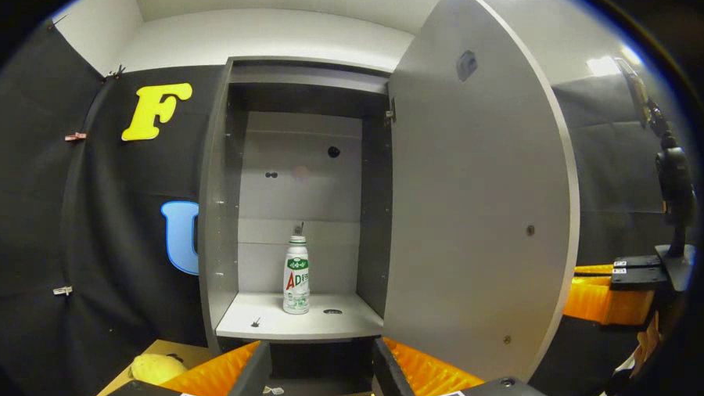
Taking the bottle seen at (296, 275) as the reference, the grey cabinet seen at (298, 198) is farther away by 6.9 inches.
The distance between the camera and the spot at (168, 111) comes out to 31.1 inches.
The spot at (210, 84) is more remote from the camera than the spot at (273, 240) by 8.2 inches.
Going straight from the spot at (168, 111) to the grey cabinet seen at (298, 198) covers 29.3 inches.
